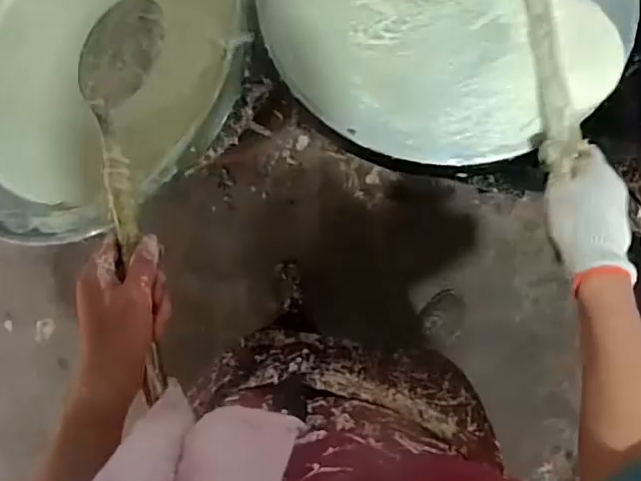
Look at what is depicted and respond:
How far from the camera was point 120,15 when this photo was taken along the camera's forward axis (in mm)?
453

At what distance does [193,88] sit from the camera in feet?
2.52

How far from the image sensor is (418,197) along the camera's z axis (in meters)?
1.35

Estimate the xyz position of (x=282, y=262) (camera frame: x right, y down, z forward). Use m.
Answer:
(-0.085, 0.047, 1.374)

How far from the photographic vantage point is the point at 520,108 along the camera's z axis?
567 mm

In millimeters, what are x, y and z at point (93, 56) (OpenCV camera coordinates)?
(-182, -146, 451)

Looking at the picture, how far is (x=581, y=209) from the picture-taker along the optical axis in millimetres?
477

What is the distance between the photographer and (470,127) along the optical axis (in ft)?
1.90

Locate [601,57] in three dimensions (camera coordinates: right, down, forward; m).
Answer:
(0.266, -0.185, 0.539)

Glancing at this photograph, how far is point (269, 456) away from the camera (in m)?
0.32

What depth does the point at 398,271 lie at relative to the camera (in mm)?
1390

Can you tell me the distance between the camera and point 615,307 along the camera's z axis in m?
0.45
